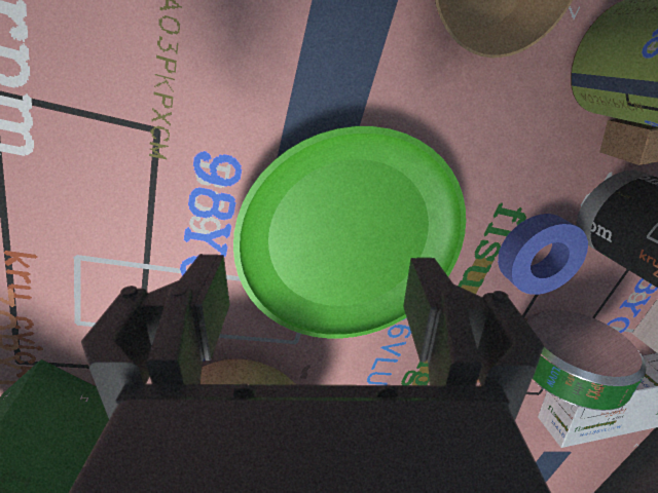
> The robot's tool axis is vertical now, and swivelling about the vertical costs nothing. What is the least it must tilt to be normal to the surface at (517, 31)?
58°
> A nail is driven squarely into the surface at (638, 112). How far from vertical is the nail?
89°
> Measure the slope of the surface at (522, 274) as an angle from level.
0°
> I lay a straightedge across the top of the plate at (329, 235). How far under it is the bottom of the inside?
1.2 cm
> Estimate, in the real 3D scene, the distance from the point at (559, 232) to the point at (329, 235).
17.0 cm
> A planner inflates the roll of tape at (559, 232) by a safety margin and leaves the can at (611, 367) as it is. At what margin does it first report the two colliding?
3.2 cm
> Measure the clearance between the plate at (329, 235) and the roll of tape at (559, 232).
4.4 cm
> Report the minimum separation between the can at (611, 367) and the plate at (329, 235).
9.2 cm
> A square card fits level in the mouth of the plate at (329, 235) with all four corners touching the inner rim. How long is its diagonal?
15.4 cm
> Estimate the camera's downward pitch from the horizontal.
60°
